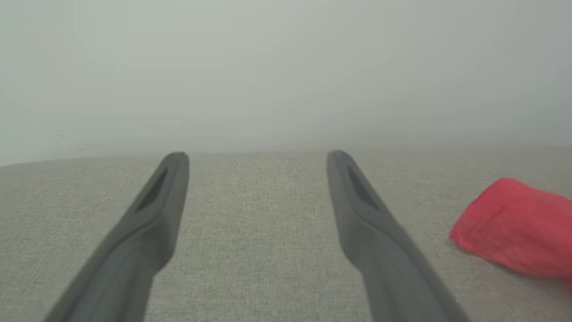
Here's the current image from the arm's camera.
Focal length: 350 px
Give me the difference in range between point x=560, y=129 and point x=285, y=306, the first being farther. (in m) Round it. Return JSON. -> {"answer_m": 0.38}
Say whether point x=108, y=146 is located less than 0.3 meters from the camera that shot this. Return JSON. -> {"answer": false}
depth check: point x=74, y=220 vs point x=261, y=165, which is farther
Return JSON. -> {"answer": "point x=261, y=165"}
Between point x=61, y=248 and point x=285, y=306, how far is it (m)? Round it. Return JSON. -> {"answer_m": 0.18}
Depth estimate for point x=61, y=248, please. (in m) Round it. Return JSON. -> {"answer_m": 0.26}
